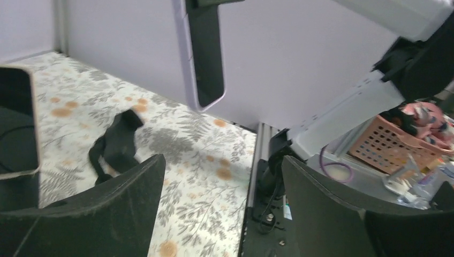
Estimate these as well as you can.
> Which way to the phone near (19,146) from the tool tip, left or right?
Left
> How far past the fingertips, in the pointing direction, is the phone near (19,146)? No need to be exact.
~10 cm
